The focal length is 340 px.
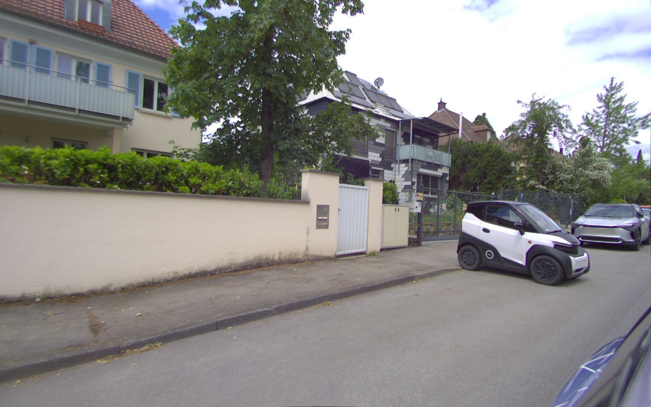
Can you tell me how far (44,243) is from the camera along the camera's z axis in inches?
176

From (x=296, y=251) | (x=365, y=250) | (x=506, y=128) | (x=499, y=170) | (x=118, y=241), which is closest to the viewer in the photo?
(x=118, y=241)

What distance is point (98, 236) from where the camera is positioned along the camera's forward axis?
4.87 m

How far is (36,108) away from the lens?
9.88 metres

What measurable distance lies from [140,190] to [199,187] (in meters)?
0.99

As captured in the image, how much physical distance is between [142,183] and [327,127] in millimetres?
4621

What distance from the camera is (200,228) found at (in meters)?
5.80

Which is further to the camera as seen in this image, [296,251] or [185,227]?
[296,251]

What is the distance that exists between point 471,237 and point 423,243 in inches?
103

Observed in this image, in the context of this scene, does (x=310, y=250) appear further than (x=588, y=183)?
No

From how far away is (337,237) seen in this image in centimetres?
792

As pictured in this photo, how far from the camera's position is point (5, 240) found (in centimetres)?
422

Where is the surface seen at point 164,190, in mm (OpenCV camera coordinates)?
(-2992, -167, 6446)

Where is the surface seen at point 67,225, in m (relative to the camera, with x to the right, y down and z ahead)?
(-3.48, 0.34, 4.63)

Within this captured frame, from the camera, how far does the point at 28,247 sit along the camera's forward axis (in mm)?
4367

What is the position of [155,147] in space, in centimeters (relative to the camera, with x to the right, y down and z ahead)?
(-677, -205, 1375)

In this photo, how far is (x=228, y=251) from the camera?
242 inches

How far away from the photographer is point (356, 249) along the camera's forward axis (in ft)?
27.6

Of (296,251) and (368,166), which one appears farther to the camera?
(368,166)

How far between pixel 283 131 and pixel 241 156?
124 cm

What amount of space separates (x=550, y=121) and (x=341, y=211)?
21.6 metres

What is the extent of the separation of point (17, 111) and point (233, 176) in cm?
780

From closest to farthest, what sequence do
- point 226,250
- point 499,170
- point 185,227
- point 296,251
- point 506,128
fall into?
point 185,227, point 226,250, point 296,251, point 506,128, point 499,170
